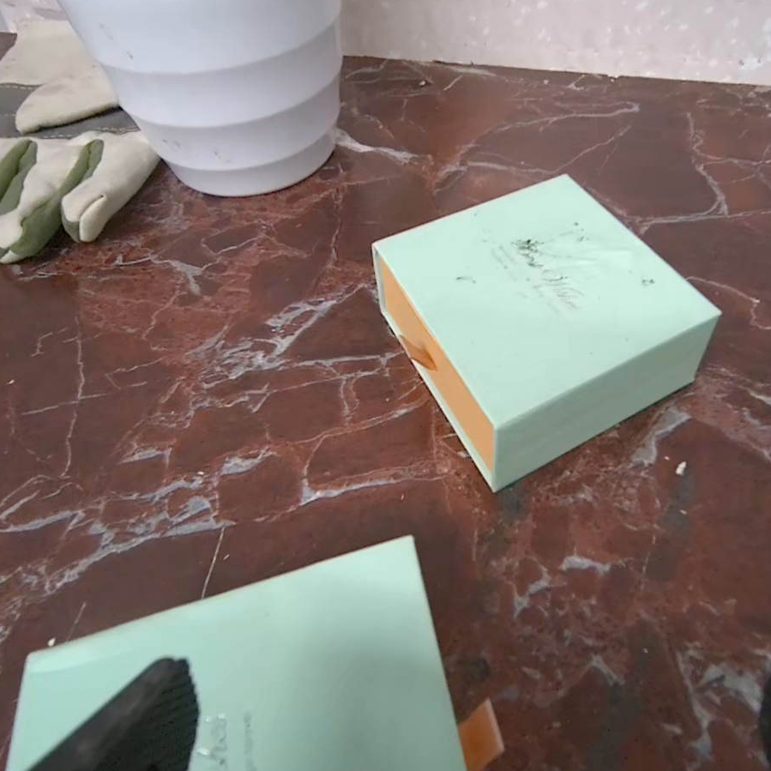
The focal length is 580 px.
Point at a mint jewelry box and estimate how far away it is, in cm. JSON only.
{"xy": [551, 328], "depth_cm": 19.3}
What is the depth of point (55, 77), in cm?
37.5
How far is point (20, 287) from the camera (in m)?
0.263
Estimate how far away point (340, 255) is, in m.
0.273
